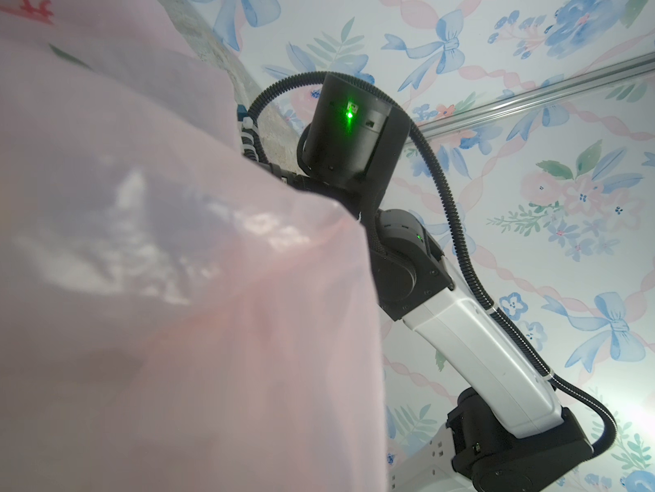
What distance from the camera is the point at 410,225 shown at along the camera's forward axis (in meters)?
0.228

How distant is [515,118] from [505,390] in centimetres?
77.6

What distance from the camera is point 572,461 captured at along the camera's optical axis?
22.2 centimetres

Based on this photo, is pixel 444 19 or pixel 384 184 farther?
pixel 444 19

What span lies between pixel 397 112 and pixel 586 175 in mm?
789

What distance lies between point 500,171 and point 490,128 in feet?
0.417

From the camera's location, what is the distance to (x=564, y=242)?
2.135ft

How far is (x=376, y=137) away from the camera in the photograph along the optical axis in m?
0.177

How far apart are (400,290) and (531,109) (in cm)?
82.9

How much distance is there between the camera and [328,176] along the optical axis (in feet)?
0.631

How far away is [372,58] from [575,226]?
62.1 cm

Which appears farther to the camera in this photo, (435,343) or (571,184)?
(571,184)

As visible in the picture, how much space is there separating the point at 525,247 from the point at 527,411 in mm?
575

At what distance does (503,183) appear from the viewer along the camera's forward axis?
0.729 meters

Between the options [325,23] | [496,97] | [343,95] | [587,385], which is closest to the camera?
[343,95]

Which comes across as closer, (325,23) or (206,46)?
(206,46)

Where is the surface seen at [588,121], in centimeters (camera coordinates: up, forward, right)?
(30.1, 67.7, 68.0)

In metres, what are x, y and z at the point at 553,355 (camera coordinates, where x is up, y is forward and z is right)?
(-0.246, 0.617, 0.544)

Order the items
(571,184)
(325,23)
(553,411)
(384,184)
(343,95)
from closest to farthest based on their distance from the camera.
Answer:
(343,95) < (384,184) < (553,411) < (325,23) < (571,184)

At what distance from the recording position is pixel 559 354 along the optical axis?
613 millimetres

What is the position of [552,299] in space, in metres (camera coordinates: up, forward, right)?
(-0.122, 0.638, 0.557)

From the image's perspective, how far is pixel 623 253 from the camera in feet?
1.974

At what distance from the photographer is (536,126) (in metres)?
0.721
